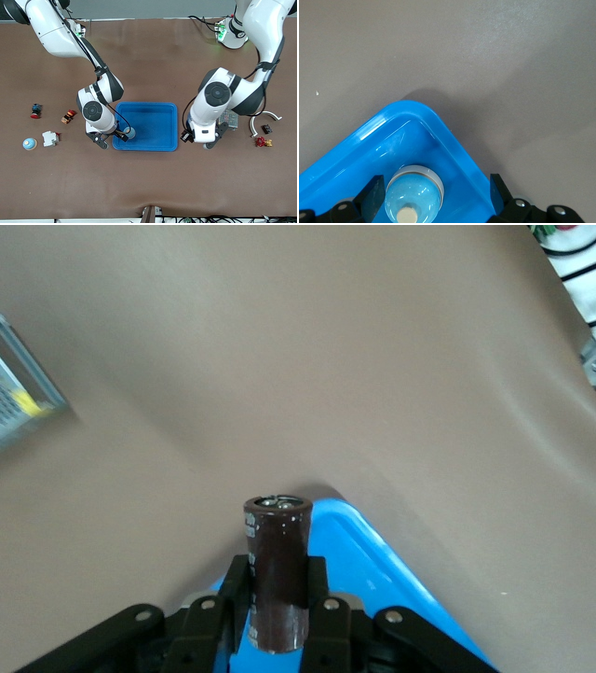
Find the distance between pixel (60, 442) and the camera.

335 mm.

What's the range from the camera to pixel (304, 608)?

151 mm.

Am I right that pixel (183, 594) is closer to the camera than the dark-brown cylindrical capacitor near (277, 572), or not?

Nope.

